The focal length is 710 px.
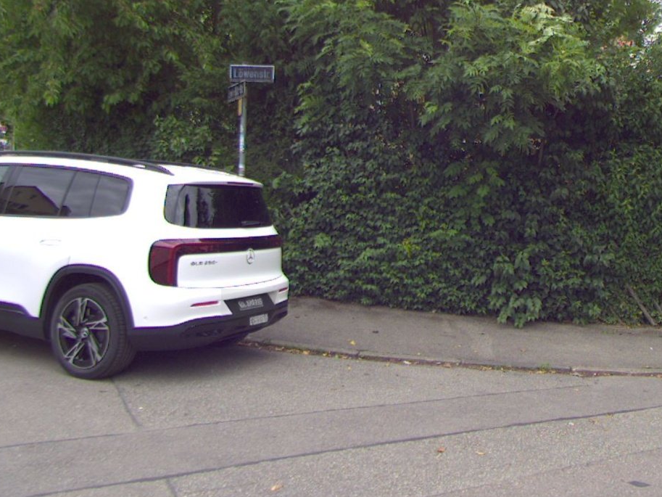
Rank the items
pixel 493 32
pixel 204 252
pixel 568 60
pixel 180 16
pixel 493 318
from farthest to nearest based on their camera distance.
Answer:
pixel 180 16
pixel 493 318
pixel 493 32
pixel 568 60
pixel 204 252

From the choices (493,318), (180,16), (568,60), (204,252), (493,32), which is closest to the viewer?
(204,252)

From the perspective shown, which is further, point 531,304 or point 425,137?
point 425,137

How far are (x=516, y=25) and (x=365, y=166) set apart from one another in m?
2.38

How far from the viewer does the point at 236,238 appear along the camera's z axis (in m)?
6.03

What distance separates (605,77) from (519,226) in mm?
1929

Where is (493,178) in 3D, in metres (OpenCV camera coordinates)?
(1.93, -0.79, 8.29)

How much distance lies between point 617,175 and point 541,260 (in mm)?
1293

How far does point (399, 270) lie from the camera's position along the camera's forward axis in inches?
337

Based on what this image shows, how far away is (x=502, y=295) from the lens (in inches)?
320

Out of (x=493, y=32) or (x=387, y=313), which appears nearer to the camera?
(x=493, y=32)

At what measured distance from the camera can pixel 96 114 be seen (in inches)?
464

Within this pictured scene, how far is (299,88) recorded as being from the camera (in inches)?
348

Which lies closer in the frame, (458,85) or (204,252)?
(204,252)

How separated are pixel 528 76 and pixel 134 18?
227 inches

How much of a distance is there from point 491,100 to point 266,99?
11.1ft

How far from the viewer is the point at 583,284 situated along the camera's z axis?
8241 millimetres

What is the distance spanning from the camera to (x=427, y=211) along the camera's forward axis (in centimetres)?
854

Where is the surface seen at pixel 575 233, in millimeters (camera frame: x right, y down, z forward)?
(2858, -155, 8102)

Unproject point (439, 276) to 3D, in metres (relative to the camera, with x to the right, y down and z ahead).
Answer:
(1.30, 0.33, 8.51)

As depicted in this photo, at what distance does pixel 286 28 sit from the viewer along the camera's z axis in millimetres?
9432

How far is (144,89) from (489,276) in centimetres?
670

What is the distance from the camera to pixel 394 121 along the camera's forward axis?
8.61 m
